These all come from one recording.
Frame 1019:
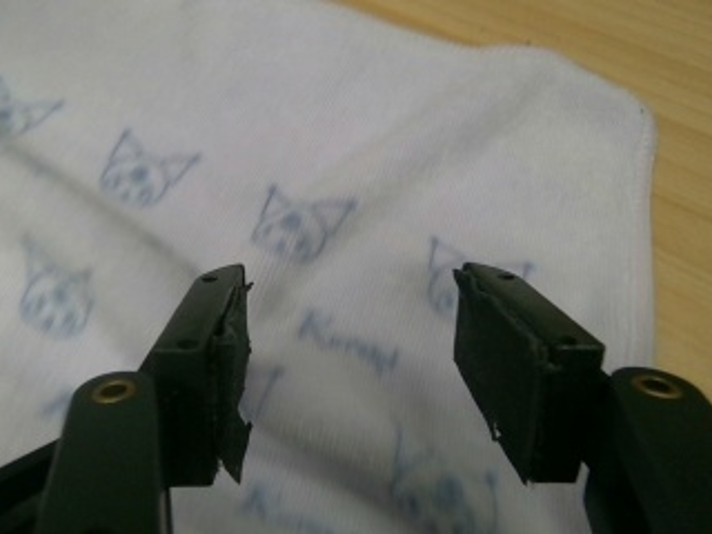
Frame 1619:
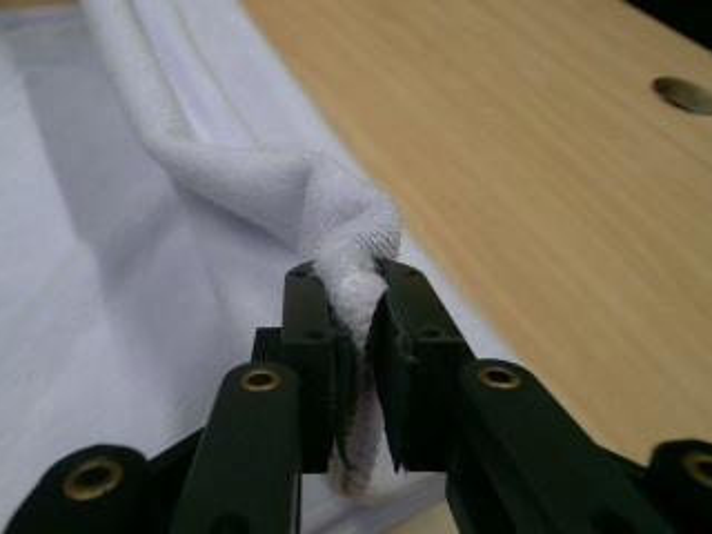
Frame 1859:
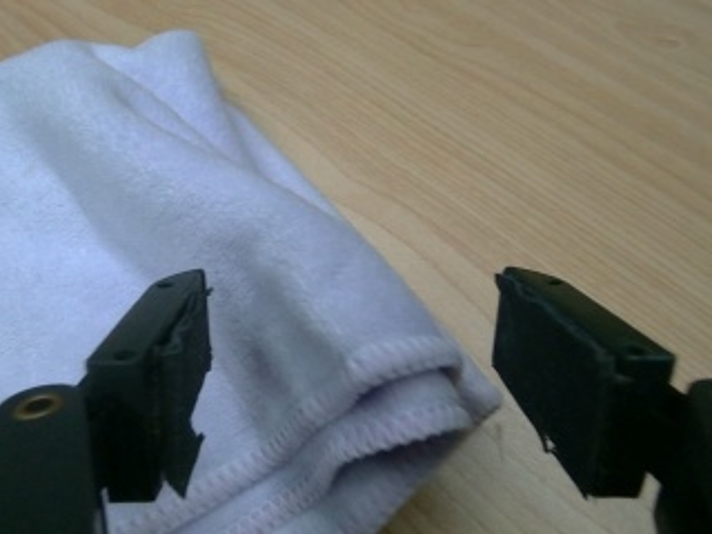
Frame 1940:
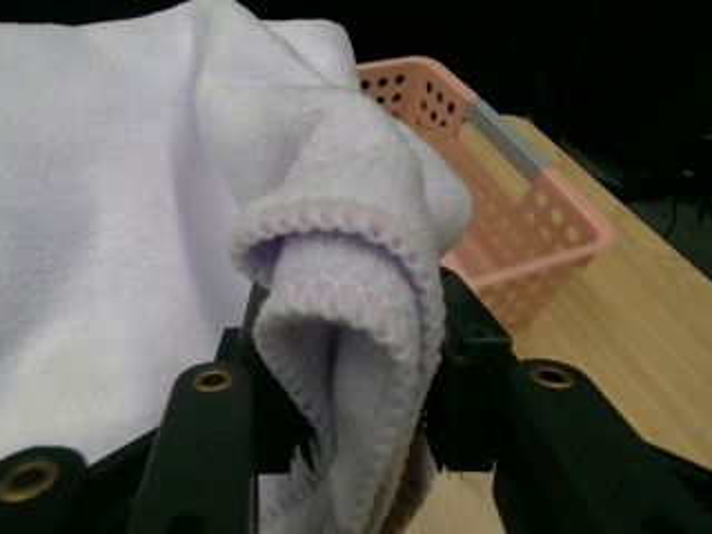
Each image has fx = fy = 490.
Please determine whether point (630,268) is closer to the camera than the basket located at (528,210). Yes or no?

no

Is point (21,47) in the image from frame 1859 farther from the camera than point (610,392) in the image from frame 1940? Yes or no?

no

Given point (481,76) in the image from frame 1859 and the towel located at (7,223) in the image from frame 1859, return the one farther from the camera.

point (481,76) in the image from frame 1859

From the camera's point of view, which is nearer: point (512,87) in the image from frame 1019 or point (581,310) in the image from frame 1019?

point (581,310) in the image from frame 1019

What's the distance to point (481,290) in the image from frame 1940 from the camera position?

~25.2cm

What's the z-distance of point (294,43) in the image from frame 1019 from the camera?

~18.0cm

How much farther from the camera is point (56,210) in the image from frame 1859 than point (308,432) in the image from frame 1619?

7.4cm

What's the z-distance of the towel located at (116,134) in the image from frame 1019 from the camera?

~15.7cm

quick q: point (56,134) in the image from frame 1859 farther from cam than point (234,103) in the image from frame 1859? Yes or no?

no

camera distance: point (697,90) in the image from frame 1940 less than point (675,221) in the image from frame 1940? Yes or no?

yes

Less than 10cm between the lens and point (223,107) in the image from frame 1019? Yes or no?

no

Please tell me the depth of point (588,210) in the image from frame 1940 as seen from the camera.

~28.4cm

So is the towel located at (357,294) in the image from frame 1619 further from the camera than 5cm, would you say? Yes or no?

yes

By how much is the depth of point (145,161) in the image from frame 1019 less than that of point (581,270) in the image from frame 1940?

21.5cm

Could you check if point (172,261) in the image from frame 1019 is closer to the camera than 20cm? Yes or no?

yes

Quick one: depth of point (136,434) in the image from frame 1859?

~6.3cm

